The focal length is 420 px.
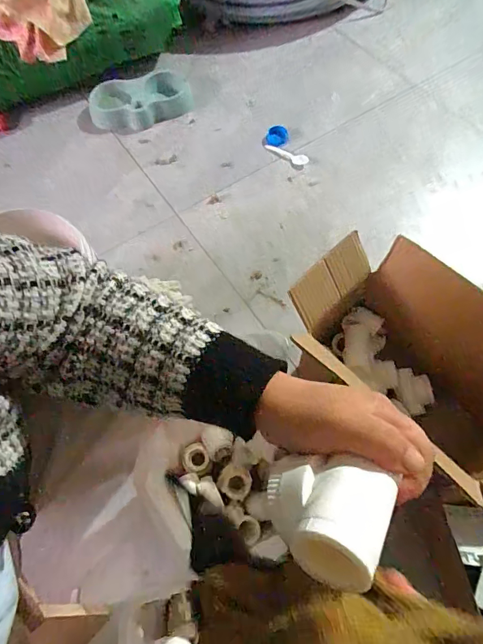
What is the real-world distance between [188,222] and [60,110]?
50.5cm

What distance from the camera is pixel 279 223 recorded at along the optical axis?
109.4 cm

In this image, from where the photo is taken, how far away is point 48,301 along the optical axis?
289 millimetres

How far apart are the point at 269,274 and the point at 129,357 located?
72.1 centimetres

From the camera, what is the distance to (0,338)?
24.8 cm

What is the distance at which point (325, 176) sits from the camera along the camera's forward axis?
45.35 inches

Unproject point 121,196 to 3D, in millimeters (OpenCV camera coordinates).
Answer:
(-316, -331, 1079)

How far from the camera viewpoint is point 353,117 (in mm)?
1244

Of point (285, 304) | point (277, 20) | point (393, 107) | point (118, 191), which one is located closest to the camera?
point (285, 304)

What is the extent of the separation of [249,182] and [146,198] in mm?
271

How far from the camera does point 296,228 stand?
1.095m

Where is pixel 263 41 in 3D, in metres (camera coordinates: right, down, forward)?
(0.076, -1.041, 1.567)

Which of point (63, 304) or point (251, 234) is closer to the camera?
point (63, 304)

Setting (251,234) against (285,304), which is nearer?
(285,304)

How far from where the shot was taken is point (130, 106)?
1.169 m

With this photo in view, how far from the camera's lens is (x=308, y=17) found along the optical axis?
151.4 cm

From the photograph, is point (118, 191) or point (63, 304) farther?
point (118, 191)

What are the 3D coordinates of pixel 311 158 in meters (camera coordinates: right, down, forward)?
(0.188, -0.448, 1.167)

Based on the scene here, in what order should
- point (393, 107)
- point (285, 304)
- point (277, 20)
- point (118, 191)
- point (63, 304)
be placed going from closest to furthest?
point (63, 304), point (285, 304), point (118, 191), point (393, 107), point (277, 20)

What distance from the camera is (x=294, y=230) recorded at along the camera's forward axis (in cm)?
109.5

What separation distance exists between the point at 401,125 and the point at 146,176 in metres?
0.738

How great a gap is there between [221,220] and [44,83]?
609 mm

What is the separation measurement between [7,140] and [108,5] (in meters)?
0.459
